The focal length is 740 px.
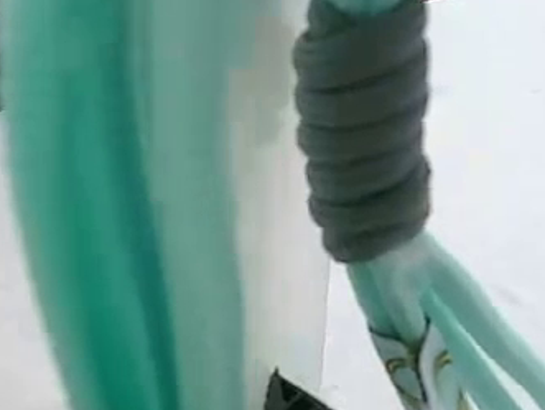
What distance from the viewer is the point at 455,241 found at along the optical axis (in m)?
0.364

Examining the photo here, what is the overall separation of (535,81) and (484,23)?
7.5 cm

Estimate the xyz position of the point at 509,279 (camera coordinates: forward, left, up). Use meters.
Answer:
(0.344, -0.106, -0.034)

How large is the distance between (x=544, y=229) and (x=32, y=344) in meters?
0.245

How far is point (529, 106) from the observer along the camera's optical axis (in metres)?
0.447

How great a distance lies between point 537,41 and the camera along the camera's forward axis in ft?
1.644

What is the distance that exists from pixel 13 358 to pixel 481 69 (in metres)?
0.327

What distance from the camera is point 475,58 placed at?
1.608 ft

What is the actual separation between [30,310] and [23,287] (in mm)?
16

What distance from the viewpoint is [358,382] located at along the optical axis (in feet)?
0.953

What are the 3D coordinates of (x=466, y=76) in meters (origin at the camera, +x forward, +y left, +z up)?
(0.474, -0.117, 0.077)

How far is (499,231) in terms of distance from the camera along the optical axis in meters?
0.368

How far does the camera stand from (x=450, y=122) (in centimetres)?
43.8

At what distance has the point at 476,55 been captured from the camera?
49.2 cm

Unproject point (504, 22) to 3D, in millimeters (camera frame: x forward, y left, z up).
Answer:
(523, -153, 120)

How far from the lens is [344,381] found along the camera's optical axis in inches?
11.41
